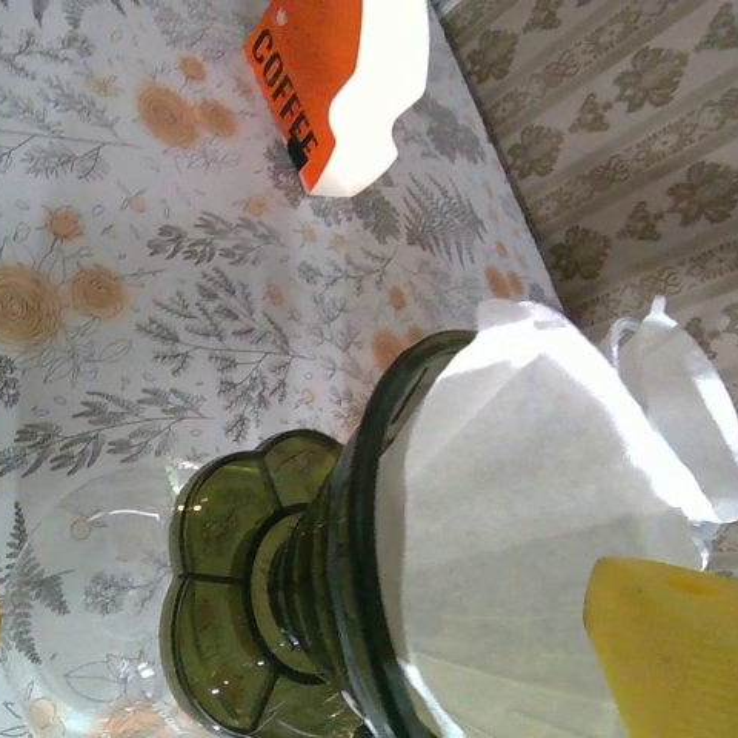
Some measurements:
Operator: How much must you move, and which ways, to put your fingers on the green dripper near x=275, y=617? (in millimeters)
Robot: Looks like 3 mm to the left, 59 mm down and 47 mm forward.
